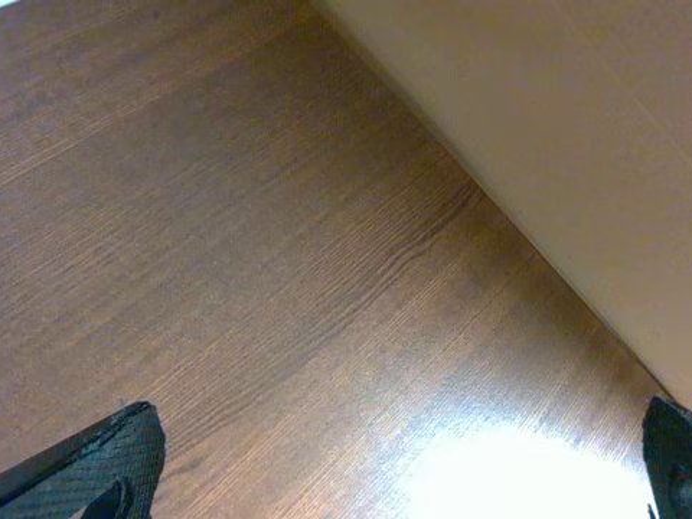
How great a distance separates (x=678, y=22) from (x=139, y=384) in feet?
1.56

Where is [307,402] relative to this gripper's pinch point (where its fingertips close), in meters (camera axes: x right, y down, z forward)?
(-0.040, 0.089, 0.312)

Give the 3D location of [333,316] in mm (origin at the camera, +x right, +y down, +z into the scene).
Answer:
(-10, 52, 435)

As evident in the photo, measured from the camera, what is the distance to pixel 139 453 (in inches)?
3.44

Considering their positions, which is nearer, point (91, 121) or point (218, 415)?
point (218, 415)

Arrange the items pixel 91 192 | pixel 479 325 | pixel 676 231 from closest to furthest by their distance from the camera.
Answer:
pixel 676 231 → pixel 91 192 → pixel 479 325

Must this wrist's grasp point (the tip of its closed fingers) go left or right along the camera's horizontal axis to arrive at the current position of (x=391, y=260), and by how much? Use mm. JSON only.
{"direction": "right", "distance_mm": 38}

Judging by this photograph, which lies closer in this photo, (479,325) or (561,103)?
(561,103)

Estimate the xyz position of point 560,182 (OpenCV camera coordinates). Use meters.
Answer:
(0.211, -0.076, 0.444)

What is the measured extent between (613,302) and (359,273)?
0.27 m

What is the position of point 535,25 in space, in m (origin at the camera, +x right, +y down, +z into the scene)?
(0.159, -0.197, 0.377)

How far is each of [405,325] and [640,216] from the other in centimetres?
23.5

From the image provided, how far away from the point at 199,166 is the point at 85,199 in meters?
0.10

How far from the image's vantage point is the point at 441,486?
408mm

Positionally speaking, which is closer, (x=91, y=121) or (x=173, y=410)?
(x=173, y=410)

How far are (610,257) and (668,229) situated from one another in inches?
2.73

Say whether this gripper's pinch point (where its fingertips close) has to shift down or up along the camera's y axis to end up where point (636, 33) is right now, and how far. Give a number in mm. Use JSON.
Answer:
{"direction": "up", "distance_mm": 198}

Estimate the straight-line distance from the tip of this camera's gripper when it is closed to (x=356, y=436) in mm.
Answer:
334

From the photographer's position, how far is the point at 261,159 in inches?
18.43

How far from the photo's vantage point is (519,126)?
446 mm

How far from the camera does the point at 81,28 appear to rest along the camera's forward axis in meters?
0.47

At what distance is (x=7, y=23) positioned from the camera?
456 millimetres

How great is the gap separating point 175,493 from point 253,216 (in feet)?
0.78

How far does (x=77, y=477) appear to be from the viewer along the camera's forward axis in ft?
0.24

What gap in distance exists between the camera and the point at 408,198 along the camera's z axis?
1.614 ft

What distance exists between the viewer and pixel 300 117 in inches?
19.41

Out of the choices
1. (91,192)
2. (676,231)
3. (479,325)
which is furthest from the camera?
(479,325)
